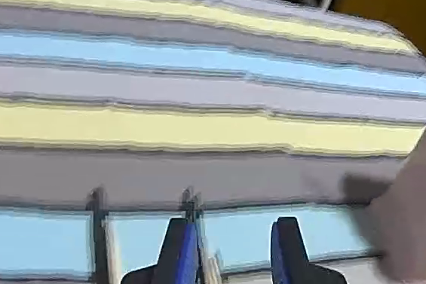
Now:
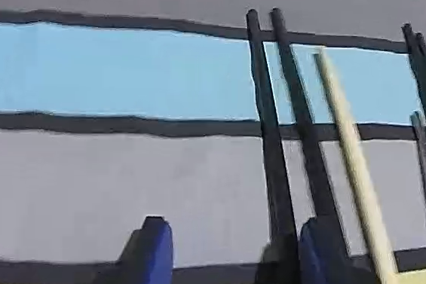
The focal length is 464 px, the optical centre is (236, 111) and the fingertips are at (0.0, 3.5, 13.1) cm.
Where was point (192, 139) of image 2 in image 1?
out of view
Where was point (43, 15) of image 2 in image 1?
out of view
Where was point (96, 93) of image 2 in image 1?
out of view
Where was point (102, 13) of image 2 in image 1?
out of view
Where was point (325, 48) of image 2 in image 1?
[118, 217]
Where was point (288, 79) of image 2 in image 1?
[95, 239]
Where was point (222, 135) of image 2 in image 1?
[39, 283]
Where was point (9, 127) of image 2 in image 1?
out of view
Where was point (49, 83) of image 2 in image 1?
out of view
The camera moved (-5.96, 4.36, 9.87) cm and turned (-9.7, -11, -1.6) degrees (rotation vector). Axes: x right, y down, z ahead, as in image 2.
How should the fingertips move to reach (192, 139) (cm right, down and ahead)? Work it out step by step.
Match in image 1: out of view, so can't triangulate
Estimated depth ≈ 15.1 cm
Right of the camera = (x − centre x) × depth ÷ focal length = (192 − 236) × 15.1 ÷ 464 = -1.4 cm
Down from the camera = (y − centre y) × depth ÷ focal length = (139 − 111) × 15.1 ÷ 464 = 0.9 cm
Offset = (right, down, depth) − fingertips = (-1.4, 0.9, 15.1) − (0.0, 3.5, 13.1) = (-1.4, -2.6, 2.0) cm
Between the fingers? no
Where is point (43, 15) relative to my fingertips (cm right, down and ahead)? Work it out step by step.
Match in image 1: out of view, so can't triangulate
Estimated depth ≈ 17.4 cm
Right of the camera ≈ -7.9 cm
Down from the camera ≈ -3.9 cm
Offset = (right, down, depth) − fingertips = (-7.9, -3.9, 17.4) − (0.0, 3.5, 13.1) = (-7.9, -7.4, 4.3) cm
Between the fingers? no
